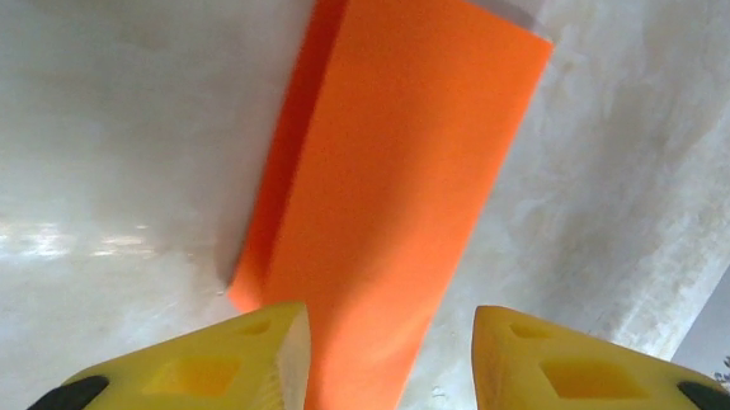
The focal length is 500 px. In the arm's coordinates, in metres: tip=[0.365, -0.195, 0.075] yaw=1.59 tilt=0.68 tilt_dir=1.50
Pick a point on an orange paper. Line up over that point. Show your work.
Orange paper: at (411, 88)
Where the gripper would land: (251, 187)
Gap right in the picture ≈ 0.049 m
Gap up in the picture ≈ 0.019 m
Picture right, in the arm's axes = (cos(yaw), sin(yaw)) = (cos(1.59), sin(1.59)) = (-0.019, 1.000)
Picture up, in the arm's axes = (-sin(yaw), cos(yaw)) = (-1.000, -0.019)
Move = gap right * picture right + gap up * picture up = 0.049 * (-0.019, 1.000) + 0.019 * (-1.000, -0.019) = (-0.020, 0.049) m
Target = tip + move = (0.365, -0.195) + (-0.020, 0.049) = (0.345, -0.146) m
Distance to move = sqrt((-0.020)^2 + 0.049^2) = 0.053 m
Lined up already (within 0.02 m)? 0.053 >= 0.02, so no
